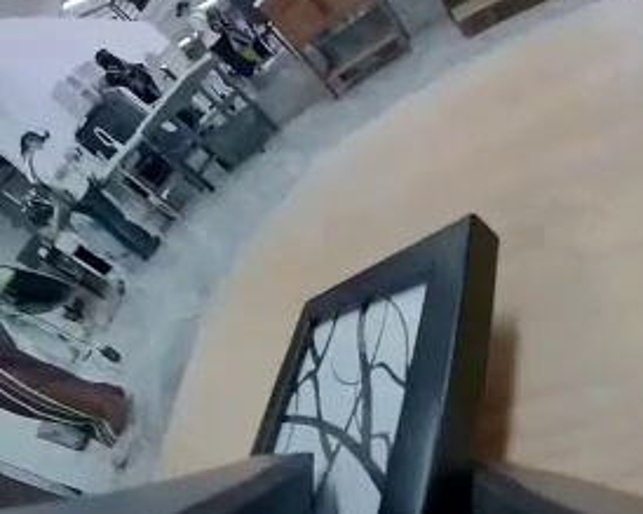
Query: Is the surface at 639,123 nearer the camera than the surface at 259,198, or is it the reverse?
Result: the surface at 639,123
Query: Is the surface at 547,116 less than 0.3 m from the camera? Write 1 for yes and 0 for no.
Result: 1
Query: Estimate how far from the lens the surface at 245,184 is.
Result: 2.33 m
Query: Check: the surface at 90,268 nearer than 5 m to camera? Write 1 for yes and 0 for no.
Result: 1
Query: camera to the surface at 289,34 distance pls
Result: 1.89 m
